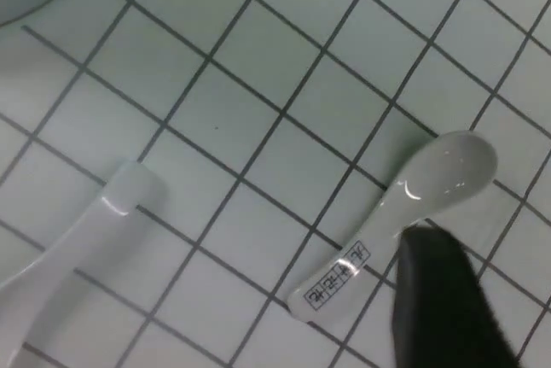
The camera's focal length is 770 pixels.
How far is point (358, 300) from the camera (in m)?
0.407
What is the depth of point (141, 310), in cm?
37.4
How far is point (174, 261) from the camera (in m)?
0.379
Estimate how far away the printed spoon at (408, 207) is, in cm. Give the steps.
Real span ≈ 13.2 cm
Edges: (292, 313), (484, 139)
Span in the image = √((484 − 292)² + (313 − 139)²) = 259 px
Depth = focal length × real span / span in the image = 770 × 13.2 / 259 = 39.2 cm
